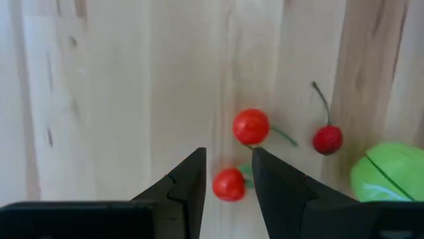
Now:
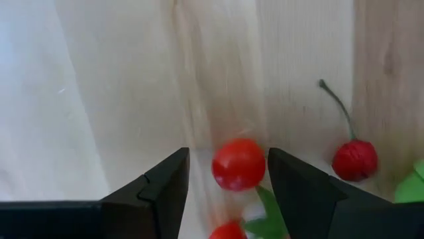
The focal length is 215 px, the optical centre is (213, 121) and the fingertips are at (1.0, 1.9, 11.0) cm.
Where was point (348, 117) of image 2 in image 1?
[328, 110]
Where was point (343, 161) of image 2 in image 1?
[320, 137]
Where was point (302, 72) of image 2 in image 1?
[302, 74]
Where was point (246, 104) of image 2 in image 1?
[262, 90]
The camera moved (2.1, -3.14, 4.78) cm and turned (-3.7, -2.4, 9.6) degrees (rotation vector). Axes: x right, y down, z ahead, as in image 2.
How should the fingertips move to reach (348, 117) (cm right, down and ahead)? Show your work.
Same point in image 1: (328, 110)
Lens distortion: small
Corrected for the turn = (328, 110) rotated by (3.7, 2.4, -9.6) degrees = (336, 75)
Parallax in y = 75 − 117 = -42 px
Pixels from centre = 75 − 121 = -46 px
Depth = (focal length × move down − pixels from centre × move ahead) ÷ parallax = (215 × (-3.14) − (-46) × 4.78) ÷ (-42) = (-675.1 − (-219.88)) ÷ (-42) = -455.22 ÷ (-42) = 10.8 cm
Right of the camera = (x − centre x) × depth ÷ focal length = (348 − 213) × 10.8 ÷ 215 = 6.8 cm
Down from the camera = (y − centre y) × depth ÷ focal length = (117 − 121) × 10.8 ÷ 215 = -0.2 cm
Offset = (right, down, depth) − fingertips = (6.8, -0.2, 10.8) − (1.0, 1.9, 11.0) = (5.8, -2.1, -0.2) cm
Between the fingers? no
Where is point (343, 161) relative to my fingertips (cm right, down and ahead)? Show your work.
Same point in image 1: (320, 137)
Lens distortion: small
Corrected for the turn = (320, 137) rotated by (3.7, 2.4, -9.6) degrees = (331, 104)
Parallax in y = 104 − 161 = -57 px
Pixels from centre = 104 − 121 = -17 px
Depth = (focal length × move down − pixels from centre × move ahead) ÷ parallax = (215 × (-3.14) − (-17) × 4.78) ÷ (-57) = (-675.1 − (-81.26)) ÷ (-57) = -593.84 ÷ (-57) = 10.4 cm
Right of the camera = (x − centre x) × depth ÷ focal length = (343 − 213) × 10.4 ÷ 215 = 6.3 cm
Down from the camera = (y − centre y) × depth ÷ focal length = (161 − 121) × 10.4 ÷ 215 = 1.9 cm
Offset = (right, down, depth) − fingertips = (6.3, 1.9, 10.4) − (1.0, 1.9, 11.0) = (5.3, 0.0, -0.6) cm
Between the fingers? no
